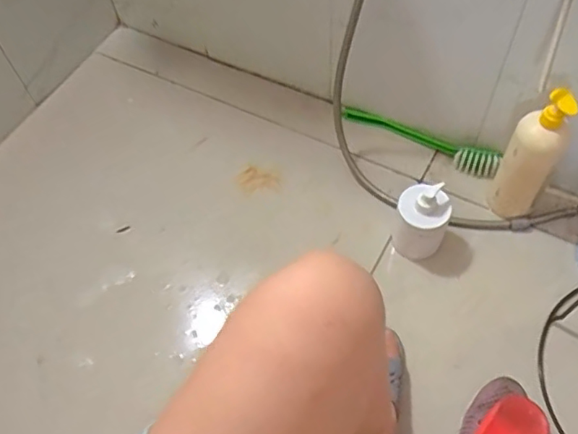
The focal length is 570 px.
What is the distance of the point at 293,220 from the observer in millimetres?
1028

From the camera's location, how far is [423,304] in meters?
0.925

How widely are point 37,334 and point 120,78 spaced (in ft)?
1.873

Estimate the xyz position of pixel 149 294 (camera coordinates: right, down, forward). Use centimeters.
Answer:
(-23.5, 13.0, 95.4)

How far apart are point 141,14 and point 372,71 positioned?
0.561 meters

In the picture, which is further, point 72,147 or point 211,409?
point 72,147

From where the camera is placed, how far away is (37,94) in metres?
1.189

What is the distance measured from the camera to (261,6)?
1.240 meters

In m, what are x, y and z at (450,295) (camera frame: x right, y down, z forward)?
(0.268, 0.130, 0.938)

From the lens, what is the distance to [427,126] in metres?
1.073

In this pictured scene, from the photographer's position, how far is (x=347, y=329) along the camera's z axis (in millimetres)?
405

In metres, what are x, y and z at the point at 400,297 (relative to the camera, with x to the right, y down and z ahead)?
(0.183, 0.132, 0.930)

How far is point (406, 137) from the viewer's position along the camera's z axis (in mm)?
1098

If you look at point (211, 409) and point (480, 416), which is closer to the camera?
point (211, 409)

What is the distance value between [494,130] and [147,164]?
64.8 cm

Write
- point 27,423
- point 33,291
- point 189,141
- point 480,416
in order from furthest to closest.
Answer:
point 189,141 > point 33,291 > point 27,423 > point 480,416

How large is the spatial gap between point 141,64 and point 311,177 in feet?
1.497

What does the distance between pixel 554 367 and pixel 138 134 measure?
33.50 inches

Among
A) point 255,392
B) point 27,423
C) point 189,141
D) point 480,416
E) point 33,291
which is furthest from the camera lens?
point 189,141

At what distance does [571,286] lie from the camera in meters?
0.932

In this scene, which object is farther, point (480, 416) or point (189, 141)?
point (189, 141)

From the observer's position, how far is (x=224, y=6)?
1226 mm

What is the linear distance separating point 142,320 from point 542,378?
633 millimetres
